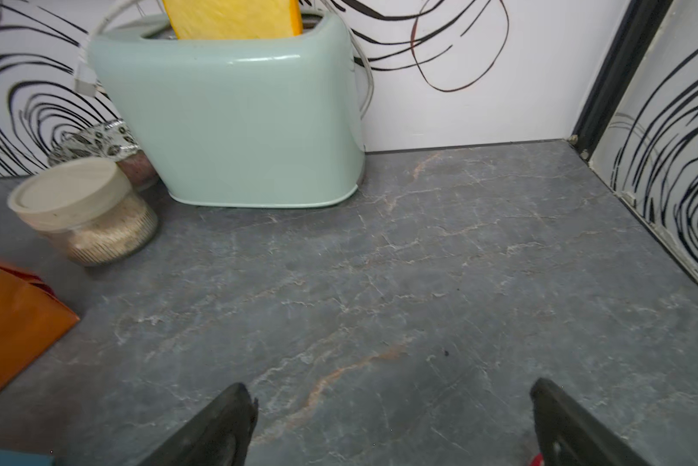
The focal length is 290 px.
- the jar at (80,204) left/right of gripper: left
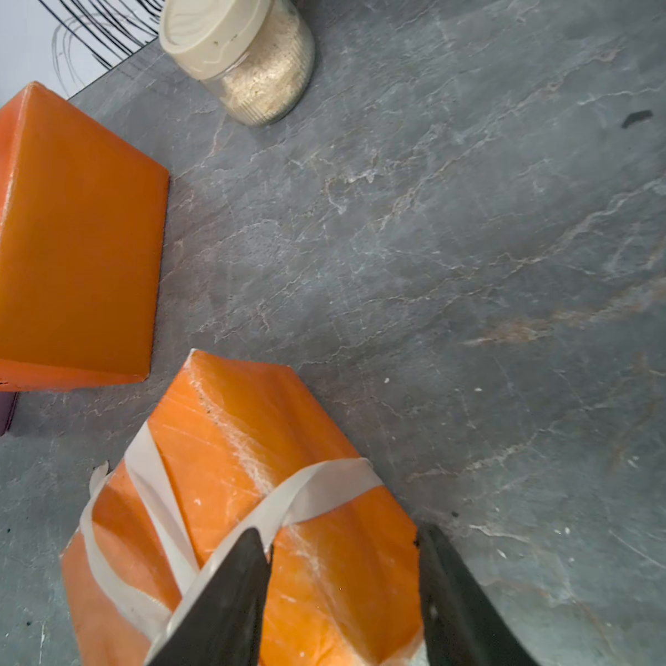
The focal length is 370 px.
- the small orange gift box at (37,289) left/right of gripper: left
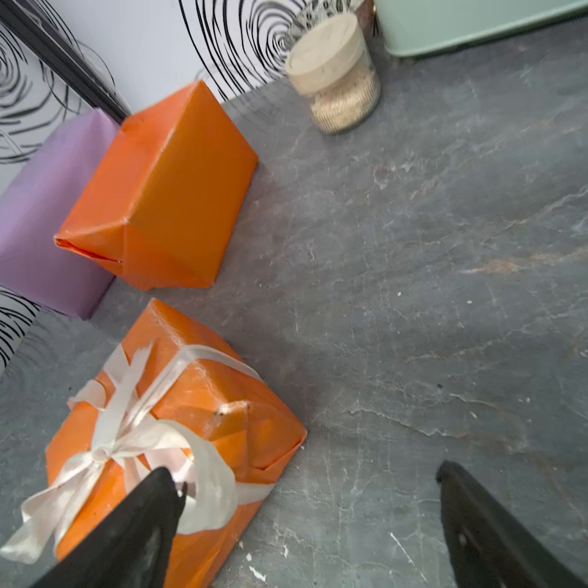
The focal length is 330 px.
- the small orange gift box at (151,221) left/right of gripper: left
